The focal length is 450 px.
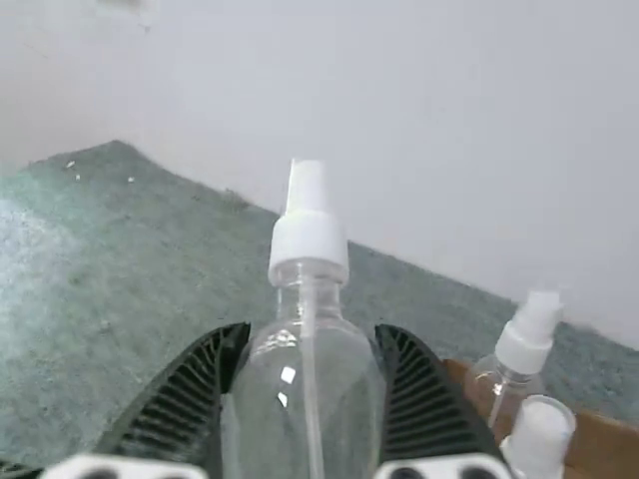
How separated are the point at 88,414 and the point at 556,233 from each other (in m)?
0.379

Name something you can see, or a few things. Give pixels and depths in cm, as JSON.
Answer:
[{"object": "white wall", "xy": [449, 120], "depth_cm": 38.5}, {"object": "bottle", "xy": [305, 349], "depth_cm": 10.7}]

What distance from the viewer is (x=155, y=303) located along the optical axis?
39.2 centimetres

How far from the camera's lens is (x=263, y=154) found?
1.672 feet

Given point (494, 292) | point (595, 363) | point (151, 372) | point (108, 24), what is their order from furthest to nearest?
1. point (108, 24)
2. point (494, 292)
3. point (595, 363)
4. point (151, 372)

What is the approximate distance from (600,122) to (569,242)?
0.328 ft

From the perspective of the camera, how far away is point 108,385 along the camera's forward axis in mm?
320

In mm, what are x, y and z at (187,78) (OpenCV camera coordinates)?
(-165, -188, 522)

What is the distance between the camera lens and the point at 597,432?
269 mm

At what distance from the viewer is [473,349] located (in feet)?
1.216

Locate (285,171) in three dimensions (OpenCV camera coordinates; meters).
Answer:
(-0.050, -0.078, 0.503)

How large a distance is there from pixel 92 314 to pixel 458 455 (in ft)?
1.218

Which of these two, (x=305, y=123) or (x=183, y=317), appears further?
(x=305, y=123)

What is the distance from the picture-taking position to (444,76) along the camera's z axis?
37.2 centimetres

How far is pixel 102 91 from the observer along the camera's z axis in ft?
2.010

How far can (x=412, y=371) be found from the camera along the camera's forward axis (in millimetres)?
104

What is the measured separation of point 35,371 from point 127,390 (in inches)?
2.82

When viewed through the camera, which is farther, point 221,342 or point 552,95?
point 552,95
